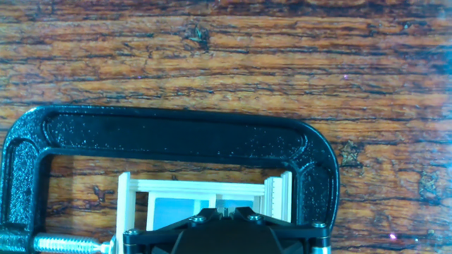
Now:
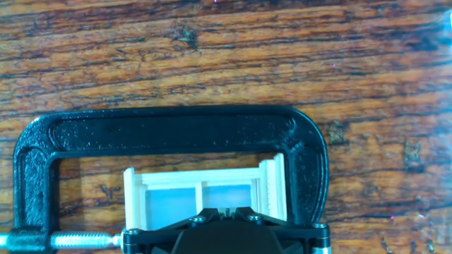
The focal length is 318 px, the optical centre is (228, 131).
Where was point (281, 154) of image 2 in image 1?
[289, 172]
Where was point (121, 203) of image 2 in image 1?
[113, 208]
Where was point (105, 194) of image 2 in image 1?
[97, 196]
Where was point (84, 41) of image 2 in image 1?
[89, 32]
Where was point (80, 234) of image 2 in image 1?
[66, 238]
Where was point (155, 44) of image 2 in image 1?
[164, 42]
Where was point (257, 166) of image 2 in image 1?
[262, 182]
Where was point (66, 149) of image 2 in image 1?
[60, 145]
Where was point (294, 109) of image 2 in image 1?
[306, 125]
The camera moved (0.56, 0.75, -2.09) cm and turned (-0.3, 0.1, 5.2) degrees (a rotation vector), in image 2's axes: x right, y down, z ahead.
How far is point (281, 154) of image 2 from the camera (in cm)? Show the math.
In image 1: (289, 172)
Lens distortion: small
Corrected for the turn = (289, 172) rotated by (0.3, -0.1, -5.2) degrees = (292, 165)
Shift in x = 292 - 281 = 11 px
Pixels from centre = 292 - 228 = 64 px
Depth = (focal length * move right - pixels from centre * move ahead) / shift = (318 * 0.56 - 64 * (-2.09)) / 11 = (178.08 - (-133.76)) / 11 = 311.84 / 11 = 28.3 cm
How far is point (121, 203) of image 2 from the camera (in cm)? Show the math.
In image 1: (113, 208)
Lens distortion: small
Corrected for the turn = (113, 208) rotated by (0.3, -0.1, -5.2) degrees = (120, 216)
Shift in y = 216 - 203 = 13 px
Pixels from centre = 216 - 131 = 85 px
Depth = (focal length * move down - pixels from centre * move ahead) / shift = (318 * 0.75 - 85 * (-2.09)) / 13 = (238.5 - (-177.65)) / 13 = 416.15 / 13 = 32.0 cm
